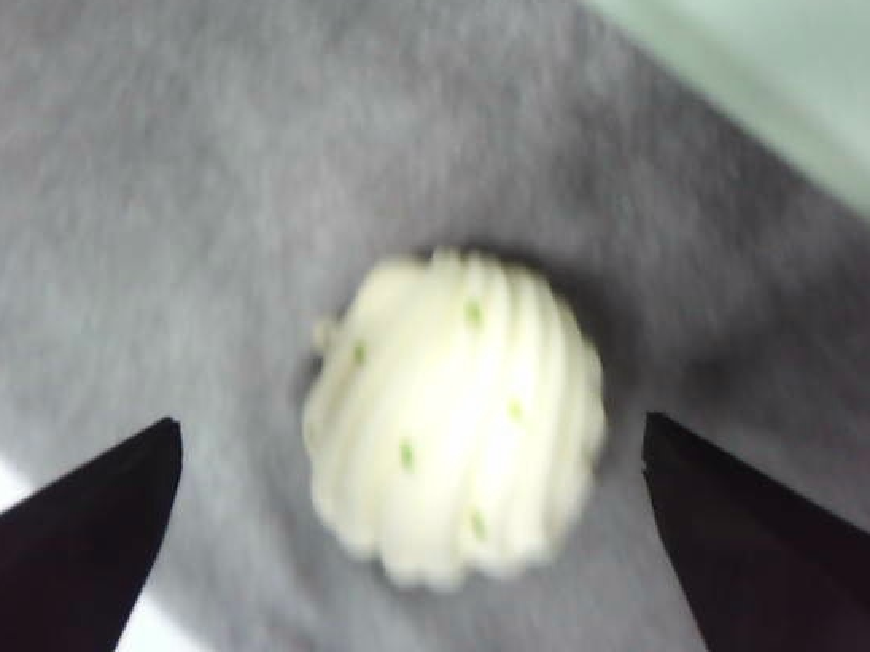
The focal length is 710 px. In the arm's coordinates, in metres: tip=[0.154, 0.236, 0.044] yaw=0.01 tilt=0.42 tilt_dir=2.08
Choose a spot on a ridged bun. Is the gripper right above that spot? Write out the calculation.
Ridged bun: pixel (455, 419)
Spot straight below the gripper: (417, 440)
Error right in the picture ≈ 0.007 m
Error up in the picture ≈ 0.006 m
Picture right, in the arm's axes = (cos(yaw), sin(yaw)) = (cos(0.01), sin(0.01)) = (1.000, 0.010)
Picture up, in the arm's axes = (-sin(yaw), cos(yaw)) = (-0.010, 1.000)
Move = error right * picture right + error up * picture up = 0.007 * (1.000, 0.010) + 0.006 * (-0.010, 1.000) = (0.007, 0.006) m
Goal = tip + move = (0.154, 0.236) + (0.007, 0.006) = (0.161, 0.242) m
Length of the move = sqrt(0.007^2 + 0.006^2) = 0.009 m
Lined up (within 0.02 m)? 0.009 < 0.02, so yes
